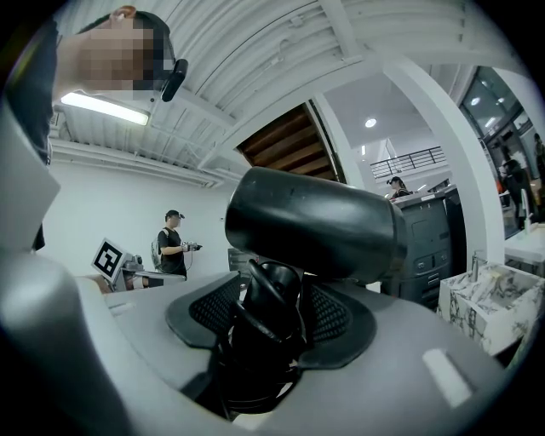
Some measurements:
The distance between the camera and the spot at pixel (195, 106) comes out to 110 cm.
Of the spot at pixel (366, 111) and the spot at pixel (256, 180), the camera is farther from the spot at pixel (366, 111).
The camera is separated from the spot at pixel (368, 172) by 180 cm.
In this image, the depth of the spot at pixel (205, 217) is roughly 271 cm.
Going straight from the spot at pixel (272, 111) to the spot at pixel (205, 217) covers 244 cm.
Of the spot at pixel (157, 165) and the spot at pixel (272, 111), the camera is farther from the spot at pixel (157, 165).
